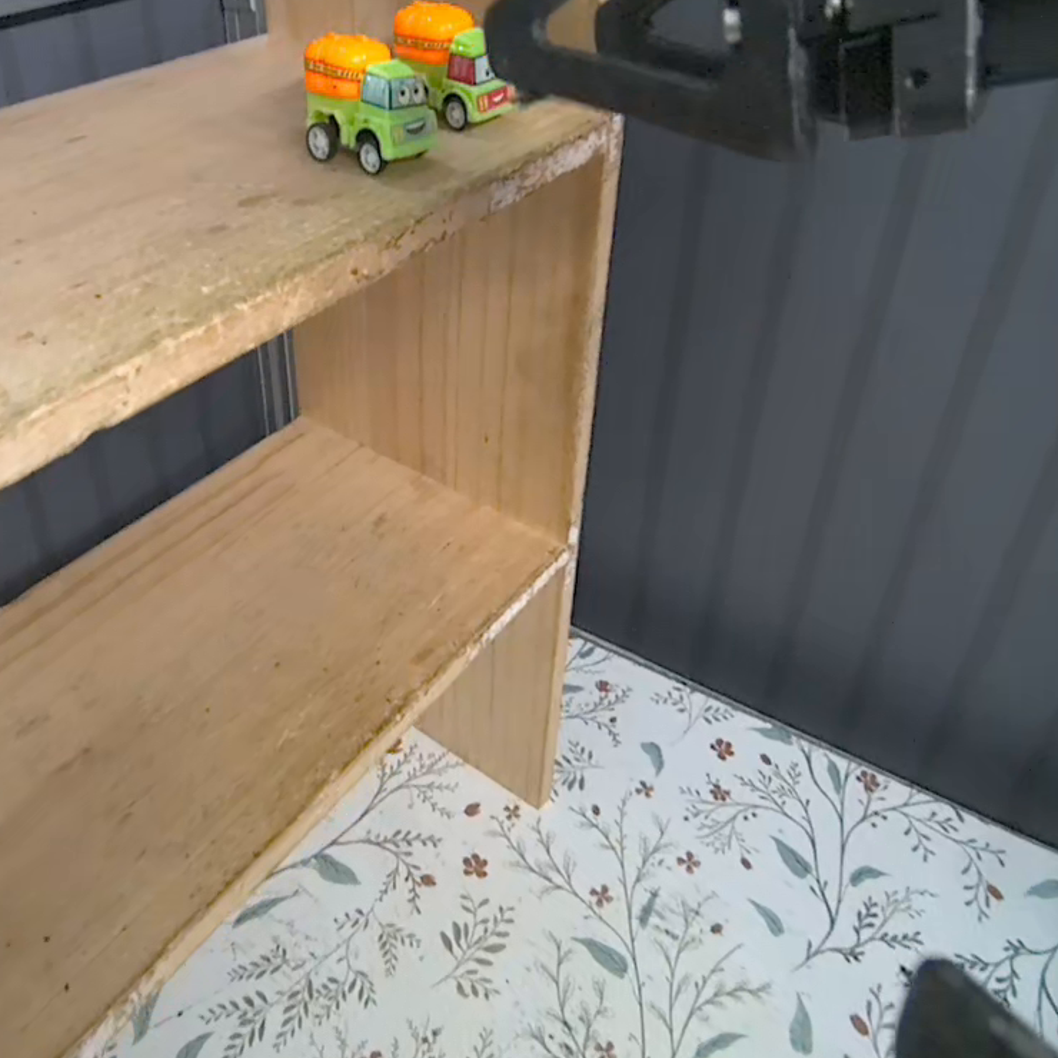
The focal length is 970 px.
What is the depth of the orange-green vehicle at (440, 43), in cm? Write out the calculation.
Actual span ≈ 5.1 cm
Edges: (417, 1), (482, 120)
Span in the image = √((482 − 417)² + (120 − 1)²) = 136 px
Depth = focal length × actual span / span in the image = 970 × 5.1 / 136 = 36.4 cm
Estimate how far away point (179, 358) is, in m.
0.253
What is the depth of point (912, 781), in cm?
71.1
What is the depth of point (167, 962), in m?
0.348
